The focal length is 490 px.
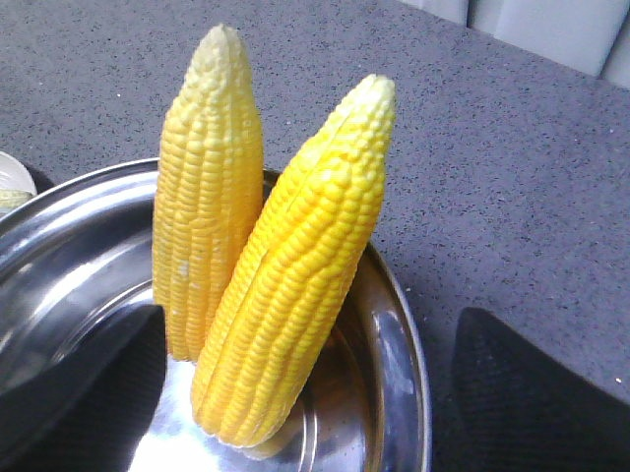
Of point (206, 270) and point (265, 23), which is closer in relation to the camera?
point (206, 270)

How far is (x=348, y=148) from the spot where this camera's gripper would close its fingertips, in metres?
0.07

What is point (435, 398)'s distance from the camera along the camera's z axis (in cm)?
30.4

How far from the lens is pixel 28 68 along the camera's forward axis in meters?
0.54

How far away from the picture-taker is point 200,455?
0.879ft

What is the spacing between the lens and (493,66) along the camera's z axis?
0.46 metres

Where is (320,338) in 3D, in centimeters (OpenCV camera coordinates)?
(0.2, 4.7, 19.8)

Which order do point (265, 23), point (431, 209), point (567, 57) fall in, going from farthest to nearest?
point (265, 23)
point (567, 57)
point (431, 209)

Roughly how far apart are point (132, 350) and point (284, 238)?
3.64 inches

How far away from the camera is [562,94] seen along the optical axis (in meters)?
0.43

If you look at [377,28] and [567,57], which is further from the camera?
[377,28]

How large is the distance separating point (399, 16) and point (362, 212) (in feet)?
1.35

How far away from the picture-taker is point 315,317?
7.43 inches

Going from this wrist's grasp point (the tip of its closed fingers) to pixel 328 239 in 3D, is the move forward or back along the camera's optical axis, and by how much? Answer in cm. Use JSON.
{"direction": "forward", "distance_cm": 5.3}

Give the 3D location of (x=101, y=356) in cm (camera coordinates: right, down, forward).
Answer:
(-3.9, 2.4, 8.9)

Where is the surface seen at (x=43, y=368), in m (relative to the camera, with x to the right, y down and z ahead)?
(-0.141, 0.076, 0.257)

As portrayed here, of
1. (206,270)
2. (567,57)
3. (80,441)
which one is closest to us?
(80,441)

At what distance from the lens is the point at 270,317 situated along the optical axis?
0.19 meters

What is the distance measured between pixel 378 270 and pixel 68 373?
0.467ft

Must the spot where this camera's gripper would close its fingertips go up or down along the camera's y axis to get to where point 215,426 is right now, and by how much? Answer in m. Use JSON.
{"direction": "down", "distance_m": 0.063}

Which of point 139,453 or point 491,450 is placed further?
point 139,453

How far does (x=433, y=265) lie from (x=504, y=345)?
0.864ft

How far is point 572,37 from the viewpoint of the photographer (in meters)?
0.41

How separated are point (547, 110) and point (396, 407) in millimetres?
339

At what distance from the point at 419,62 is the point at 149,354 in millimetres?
440

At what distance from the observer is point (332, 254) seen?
176mm

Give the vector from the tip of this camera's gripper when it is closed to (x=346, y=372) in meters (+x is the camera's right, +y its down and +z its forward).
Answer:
(0.016, 0.049, 0.138)
